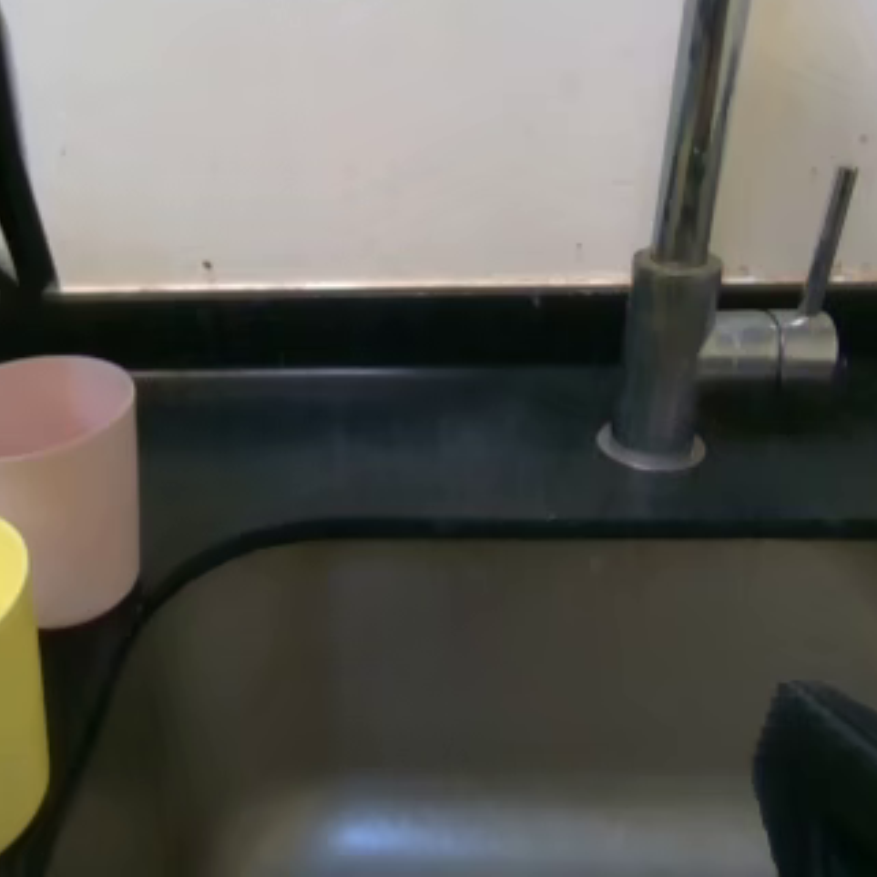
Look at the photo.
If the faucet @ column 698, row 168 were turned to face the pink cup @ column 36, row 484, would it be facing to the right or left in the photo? left
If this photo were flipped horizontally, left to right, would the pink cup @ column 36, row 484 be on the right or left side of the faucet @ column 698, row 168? right
